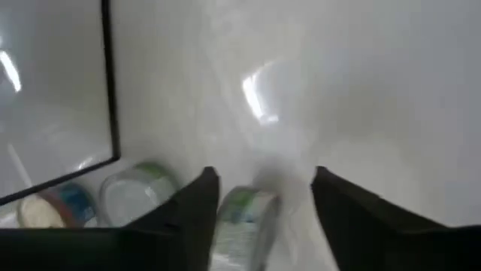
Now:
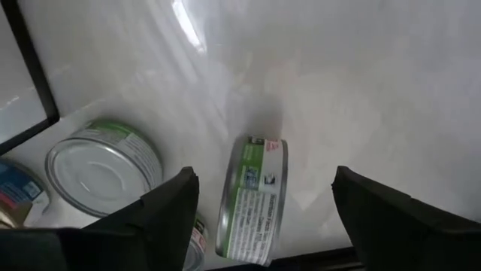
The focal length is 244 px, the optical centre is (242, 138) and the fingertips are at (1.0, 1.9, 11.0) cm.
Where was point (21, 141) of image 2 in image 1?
[87, 171]
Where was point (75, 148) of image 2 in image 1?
[122, 181]
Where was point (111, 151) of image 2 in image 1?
[145, 187]
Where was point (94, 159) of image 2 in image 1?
[132, 191]
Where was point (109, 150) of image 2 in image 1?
[144, 187]
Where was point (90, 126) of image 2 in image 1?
[137, 166]
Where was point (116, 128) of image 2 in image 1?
[154, 171]
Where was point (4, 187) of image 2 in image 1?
[69, 205]
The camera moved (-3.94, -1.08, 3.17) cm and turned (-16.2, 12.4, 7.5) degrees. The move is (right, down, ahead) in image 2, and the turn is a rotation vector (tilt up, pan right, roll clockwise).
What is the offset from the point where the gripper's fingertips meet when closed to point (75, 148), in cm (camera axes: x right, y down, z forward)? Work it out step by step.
In image 1: (122, 181)
Lens distortion: small
Without the rotation = (122, 181) rotated by (16.2, -12.4, -7.5) degrees = (54, 133)
Parallax in x = 54 - 75 = -21 px
Pixels from centre = 54 - 242 = -188 px
Depth = (focal length · move right - pixels from centre · move ahead) / parallax = (244 · (-3.94) - (-188) · 3.17) / (-21) = (-961.36 - (-595.96)) / (-21) = -365.4 / (-21) = 17.4 cm
Right of the camera ≈ -12.1 cm
Down from the camera ≈ 0.8 cm
From the fingertips = (right, down, depth) - fingertips = (-12.1, 0.8, 17.4) - (1.0, 1.9, 11.0) = (-13.1, -1.1, 6.4) cm
Between the fingers? no
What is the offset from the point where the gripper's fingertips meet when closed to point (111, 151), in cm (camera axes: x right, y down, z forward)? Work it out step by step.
In image 1: (145, 187)
Lens distortion: small
Without the rotation = (145, 187) rotated by (16.2, -12.4, -7.5) degrees = (84, 136)
Parallax in x = 84 - 111 = -27 px
Pixels from centre = 84 - 242 = -158 px
Depth = (focal length · move right - pixels from centre · move ahead) / parallax = (244 · (-3.94) - (-158) · 3.17) / (-27) = (-961.36 - (-500.86)) / (-27) = -460.5 / (-27) = 17.1 cm
Right of the camera = (x - centre x) · depth / focal length = (111 - 242) · 17.1 / 244 = -9.2 cm
Down from the camera = (y - centre y) · depth / focal length = (151 - 138) · 17.1 / 244 = 0.9 cm
From the fingertips = (right, down, depth) - fingertips = (-9.2, 0.9, 17.1) - (1.0, 1.9, 11.0) = (-10.2, -1.0, 6.1) cm
Between the fingers? no
